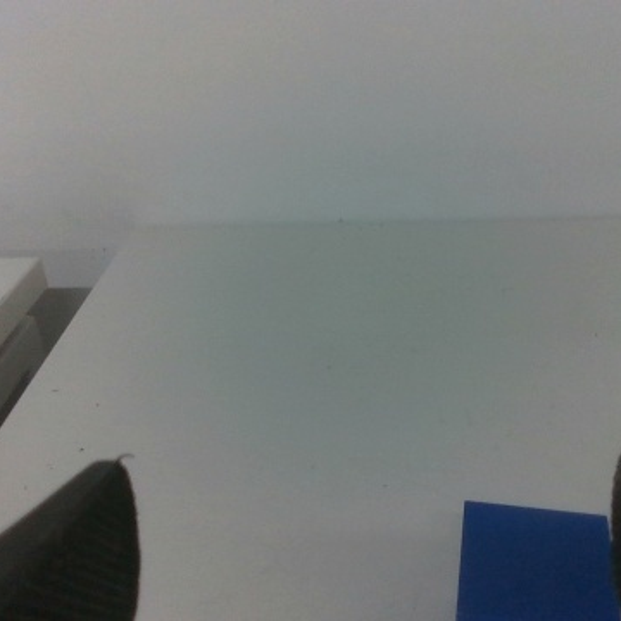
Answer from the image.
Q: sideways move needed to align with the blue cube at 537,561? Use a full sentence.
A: The lateral move that lines the hand up with the blue cube at 537,561 is 6.0 centimeters to the right.
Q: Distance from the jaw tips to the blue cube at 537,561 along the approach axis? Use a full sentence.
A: The approach-axis offset between the TCP and the blue cube at 537,561 is 11.8 centimeters.
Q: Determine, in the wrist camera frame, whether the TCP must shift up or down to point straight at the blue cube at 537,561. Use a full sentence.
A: Per the wrist feed, pointing the jaws at the blue cube at 537,561 needs a move down.
